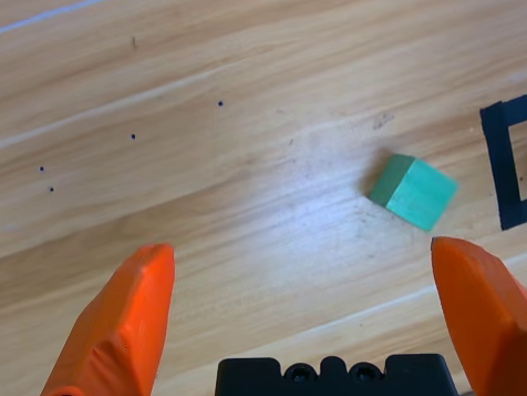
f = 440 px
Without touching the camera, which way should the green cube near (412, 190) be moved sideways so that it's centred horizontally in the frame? left
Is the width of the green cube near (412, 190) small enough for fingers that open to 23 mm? no
